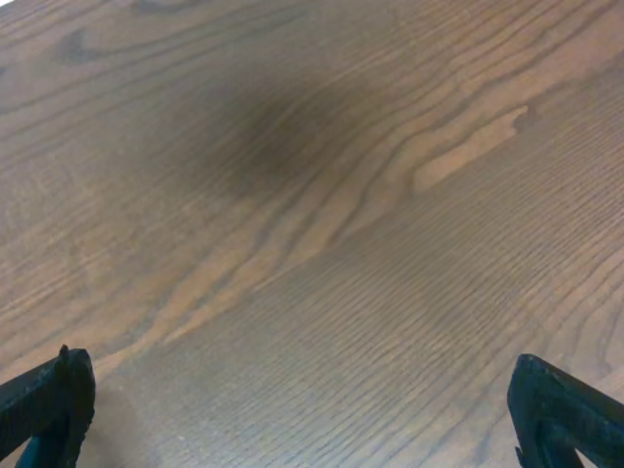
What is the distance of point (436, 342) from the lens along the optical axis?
308 millimetres

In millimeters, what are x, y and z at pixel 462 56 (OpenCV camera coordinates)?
(132, -156, 372)

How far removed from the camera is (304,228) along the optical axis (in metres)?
0.329

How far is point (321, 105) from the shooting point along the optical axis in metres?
0.357

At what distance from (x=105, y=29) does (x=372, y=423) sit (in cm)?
40.1

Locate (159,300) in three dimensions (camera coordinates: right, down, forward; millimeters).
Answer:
(-115, 50, 314)

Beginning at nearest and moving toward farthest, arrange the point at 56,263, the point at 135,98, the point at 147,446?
the point at 147,446 < the point at 56,263 < the point at 135,98

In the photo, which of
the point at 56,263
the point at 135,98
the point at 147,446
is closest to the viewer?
the point at 147,446

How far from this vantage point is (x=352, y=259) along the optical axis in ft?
1.062

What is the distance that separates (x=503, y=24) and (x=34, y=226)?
17.25 inches

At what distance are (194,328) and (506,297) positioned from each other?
233 mm

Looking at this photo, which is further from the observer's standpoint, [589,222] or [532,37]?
[532,37]

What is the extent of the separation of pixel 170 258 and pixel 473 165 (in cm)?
25.2

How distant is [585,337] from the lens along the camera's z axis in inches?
12.20

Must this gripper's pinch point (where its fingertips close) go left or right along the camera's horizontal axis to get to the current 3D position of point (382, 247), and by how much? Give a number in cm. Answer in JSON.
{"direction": "right", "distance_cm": 5.7}

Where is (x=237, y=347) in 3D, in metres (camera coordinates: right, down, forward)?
(-0.055, 0.083, 0.306)

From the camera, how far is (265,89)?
36.1 cm

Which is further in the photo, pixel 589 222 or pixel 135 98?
pixel 135 98

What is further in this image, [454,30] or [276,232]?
[454,30]

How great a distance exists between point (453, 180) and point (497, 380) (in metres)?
0.153

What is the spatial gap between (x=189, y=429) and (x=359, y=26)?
35.9cm

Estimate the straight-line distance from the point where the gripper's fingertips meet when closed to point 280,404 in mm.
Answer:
220

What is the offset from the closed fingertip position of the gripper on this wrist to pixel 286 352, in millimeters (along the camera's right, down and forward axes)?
(-16, 52, 211)

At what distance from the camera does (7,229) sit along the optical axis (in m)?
0.327

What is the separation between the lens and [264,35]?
375 millimetres

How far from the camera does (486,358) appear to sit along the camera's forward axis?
12.04 inches

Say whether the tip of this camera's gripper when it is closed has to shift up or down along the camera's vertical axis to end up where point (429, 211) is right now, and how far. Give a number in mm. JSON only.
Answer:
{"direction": "up", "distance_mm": 52}
